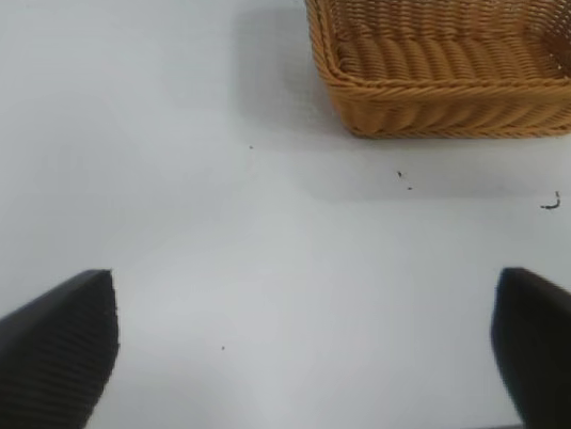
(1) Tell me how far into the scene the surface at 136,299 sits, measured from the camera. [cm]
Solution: 32.0 cm
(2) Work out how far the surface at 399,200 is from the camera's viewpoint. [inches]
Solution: 14.3 in
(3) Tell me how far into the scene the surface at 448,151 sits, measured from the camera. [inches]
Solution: 15.3 in
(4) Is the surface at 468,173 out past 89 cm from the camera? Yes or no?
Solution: No
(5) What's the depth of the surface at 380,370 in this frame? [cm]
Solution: 30.1 cm
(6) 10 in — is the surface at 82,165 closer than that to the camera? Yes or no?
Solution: No
